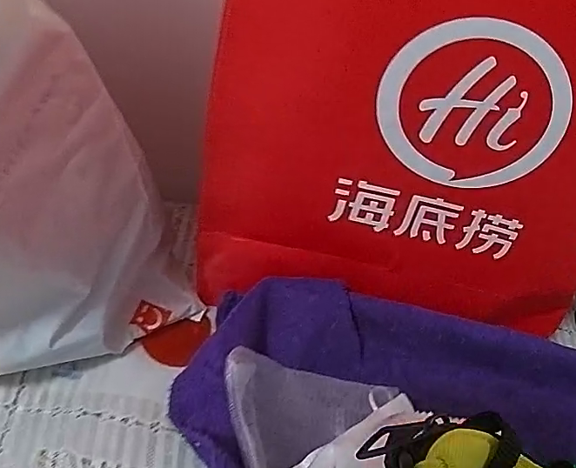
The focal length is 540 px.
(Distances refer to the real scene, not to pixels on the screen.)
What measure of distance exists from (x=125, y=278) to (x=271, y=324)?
8.0 cm

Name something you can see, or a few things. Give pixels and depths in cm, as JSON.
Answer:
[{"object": "red paper bag", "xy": [467, 65], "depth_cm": 20.8}]

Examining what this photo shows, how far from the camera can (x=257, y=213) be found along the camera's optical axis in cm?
27.3

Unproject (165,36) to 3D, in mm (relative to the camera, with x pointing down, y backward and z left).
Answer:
(-127, -318, 81)

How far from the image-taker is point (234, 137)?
24.6 cm

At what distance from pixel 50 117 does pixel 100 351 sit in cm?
12.6

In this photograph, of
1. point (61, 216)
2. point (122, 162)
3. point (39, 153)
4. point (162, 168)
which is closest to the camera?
point (39, 153)

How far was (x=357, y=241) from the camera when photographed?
274 mm

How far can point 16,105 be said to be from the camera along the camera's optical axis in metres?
0.171

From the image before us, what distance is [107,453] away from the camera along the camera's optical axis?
232 mm

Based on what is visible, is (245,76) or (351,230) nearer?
(245,76)

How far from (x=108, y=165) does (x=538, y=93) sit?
188 mm

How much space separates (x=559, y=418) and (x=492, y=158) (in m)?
0.171

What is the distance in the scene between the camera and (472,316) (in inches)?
11.60

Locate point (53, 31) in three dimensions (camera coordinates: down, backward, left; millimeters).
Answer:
(-82, -182, 92)

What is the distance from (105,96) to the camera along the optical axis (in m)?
0.228

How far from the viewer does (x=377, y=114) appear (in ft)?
0.749

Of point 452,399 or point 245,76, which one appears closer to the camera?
point 245,76
